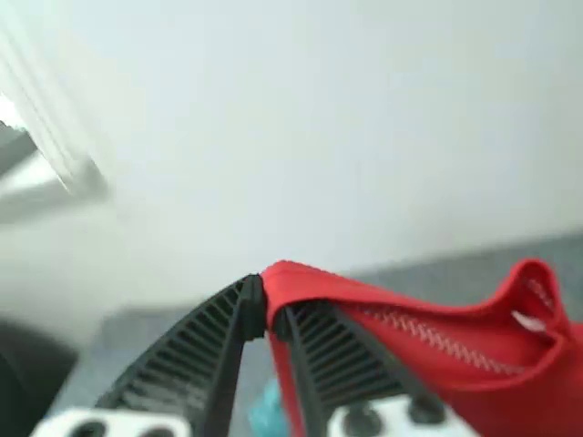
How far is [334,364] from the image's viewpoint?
3.64 inches

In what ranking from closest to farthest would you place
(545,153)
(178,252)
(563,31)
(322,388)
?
1. (322,388)
2. (563,31)
3. (545,153)
4. (178,252)

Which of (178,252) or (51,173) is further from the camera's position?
(178,252)

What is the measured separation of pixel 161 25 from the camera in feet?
1.52

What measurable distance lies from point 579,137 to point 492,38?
186mm

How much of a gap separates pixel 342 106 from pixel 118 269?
0.44 metres

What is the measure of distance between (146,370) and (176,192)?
524mm

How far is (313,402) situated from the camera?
82 millimetres

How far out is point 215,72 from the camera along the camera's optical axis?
49.4cm

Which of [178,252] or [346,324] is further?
[178,252]

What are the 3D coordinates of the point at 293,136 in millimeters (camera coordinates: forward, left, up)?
(541, -5, 110)

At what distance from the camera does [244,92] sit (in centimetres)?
50.8

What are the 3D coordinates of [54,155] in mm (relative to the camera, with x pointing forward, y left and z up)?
(534, 305, 83)

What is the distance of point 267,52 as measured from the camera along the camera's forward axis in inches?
18.98

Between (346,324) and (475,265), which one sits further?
(475,265)

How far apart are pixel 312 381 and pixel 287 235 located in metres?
0.54

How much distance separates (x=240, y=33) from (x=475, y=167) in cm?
35.3

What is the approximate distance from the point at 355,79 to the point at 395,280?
0.30m

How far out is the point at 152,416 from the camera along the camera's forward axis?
0.07 meters

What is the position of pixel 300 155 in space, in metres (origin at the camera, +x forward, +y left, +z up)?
(0.556, -0.014, 0.087)

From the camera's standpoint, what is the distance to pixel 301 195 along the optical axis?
590 millimetres

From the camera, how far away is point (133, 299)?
0.70m

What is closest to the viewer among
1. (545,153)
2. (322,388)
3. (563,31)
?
(322,388)
